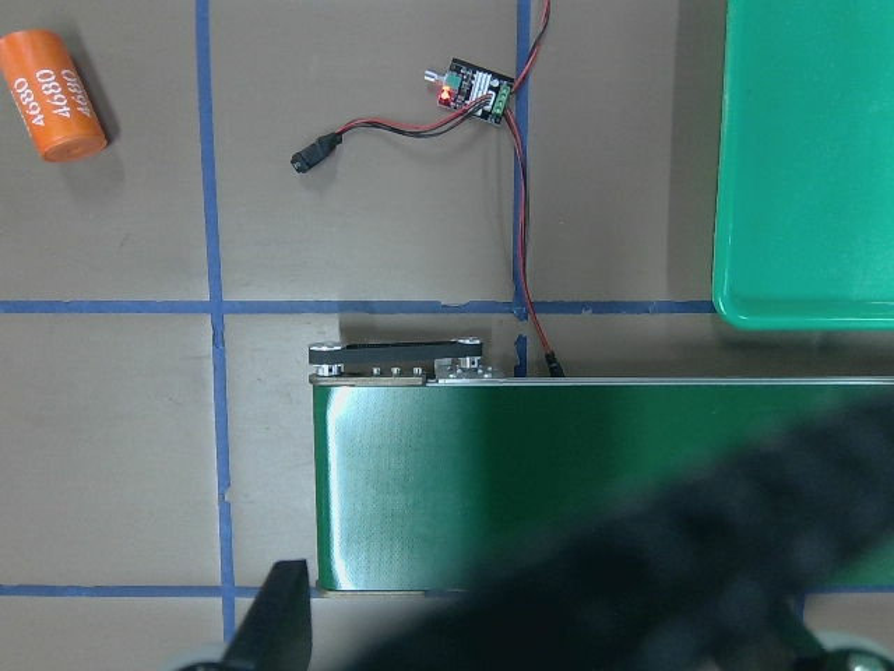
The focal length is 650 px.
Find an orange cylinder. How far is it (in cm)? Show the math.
Pixel: (45, 83)
Edges: (19, 108), (80, 81)
Apparent size = sqrt((80 - 19)^2 + (108 - 81)^2) = 67 px
Real size: about 4.5 cm
Distance from the camera = focal length * real size / apparent size = 650 * 4.5 / 67 = 43.7 cm
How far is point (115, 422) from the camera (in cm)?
52.5
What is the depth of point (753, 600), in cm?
18.5
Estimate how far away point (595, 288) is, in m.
0.513
